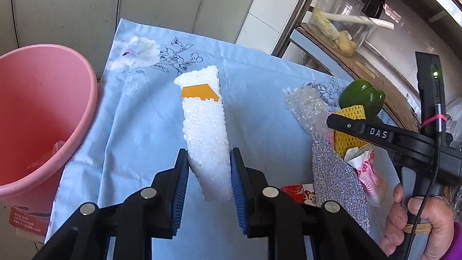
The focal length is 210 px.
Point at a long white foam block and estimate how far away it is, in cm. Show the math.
Location: (205, 126)
Opposite edges: (184, 138), (226, 132)
Apparent size = √((226 − 184)² + (138 − 132)²) = 42 px
True size ≈ 2.7 cm
Depth = focal length × true size / apparent size = 210 × 2.7 / 42 = 13.5 cm
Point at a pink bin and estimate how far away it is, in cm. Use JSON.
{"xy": [33, 99], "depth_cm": 25.1}
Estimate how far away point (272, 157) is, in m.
0.223
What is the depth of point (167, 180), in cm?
9.0
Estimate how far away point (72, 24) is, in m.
0.562
